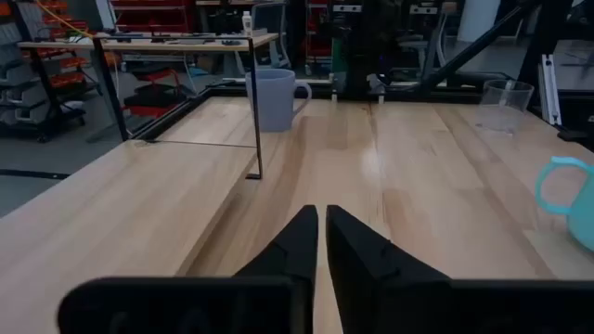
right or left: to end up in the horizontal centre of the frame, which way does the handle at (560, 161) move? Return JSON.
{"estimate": "left"}

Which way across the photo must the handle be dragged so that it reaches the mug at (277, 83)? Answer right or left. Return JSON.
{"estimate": "left"}

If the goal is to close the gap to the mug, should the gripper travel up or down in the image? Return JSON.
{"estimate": "up"}

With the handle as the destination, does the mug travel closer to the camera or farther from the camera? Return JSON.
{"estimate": "closer"}

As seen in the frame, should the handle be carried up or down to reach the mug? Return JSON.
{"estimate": "up"}

